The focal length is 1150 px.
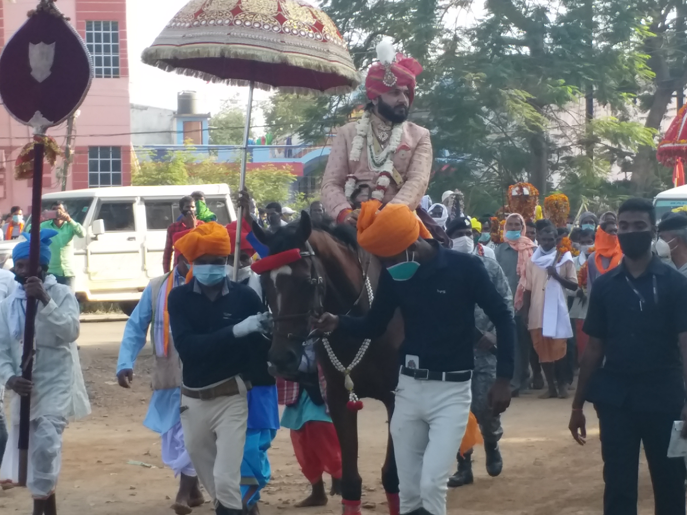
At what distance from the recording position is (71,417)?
24.2 ft

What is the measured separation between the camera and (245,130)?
25.5 ft

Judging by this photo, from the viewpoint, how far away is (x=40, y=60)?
23.3ft

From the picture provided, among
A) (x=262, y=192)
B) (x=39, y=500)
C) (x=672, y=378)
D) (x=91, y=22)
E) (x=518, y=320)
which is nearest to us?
(x=672, y=378)

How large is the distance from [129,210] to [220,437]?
1468 centimetres

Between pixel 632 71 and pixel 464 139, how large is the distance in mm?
5238

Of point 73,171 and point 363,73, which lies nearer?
point 363,73

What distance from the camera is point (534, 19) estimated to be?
27.9 meters

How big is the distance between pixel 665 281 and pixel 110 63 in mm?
30157

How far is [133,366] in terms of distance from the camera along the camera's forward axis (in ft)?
23.7

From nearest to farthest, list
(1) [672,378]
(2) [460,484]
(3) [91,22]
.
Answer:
(1) [672,378], (2) [460,484], (3) [91,22]

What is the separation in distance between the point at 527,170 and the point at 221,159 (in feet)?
105

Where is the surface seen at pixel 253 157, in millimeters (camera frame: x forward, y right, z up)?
(58352, -4586, 5091)

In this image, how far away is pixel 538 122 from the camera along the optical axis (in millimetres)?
26738

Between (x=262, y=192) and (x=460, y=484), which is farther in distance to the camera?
(x=262, y=192)

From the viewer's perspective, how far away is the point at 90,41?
33.6 meters

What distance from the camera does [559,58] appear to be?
27596mm

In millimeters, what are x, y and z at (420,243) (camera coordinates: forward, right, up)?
(5841, 393, 74)

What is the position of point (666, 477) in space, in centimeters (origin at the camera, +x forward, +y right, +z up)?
(579, 162, -110)

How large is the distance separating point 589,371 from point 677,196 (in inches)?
740

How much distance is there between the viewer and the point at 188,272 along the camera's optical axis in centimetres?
745

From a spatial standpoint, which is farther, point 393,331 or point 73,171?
point 73,171

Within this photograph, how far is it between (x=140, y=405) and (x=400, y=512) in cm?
791
